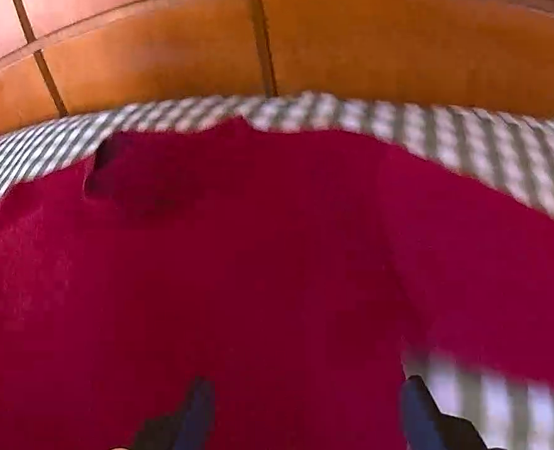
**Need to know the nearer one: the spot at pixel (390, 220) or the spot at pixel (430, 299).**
the spot at pixel (430, 299)

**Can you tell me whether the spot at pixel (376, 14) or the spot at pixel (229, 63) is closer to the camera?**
the spot at pixel (376, 14)

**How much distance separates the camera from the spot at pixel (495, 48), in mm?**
343 millimetres

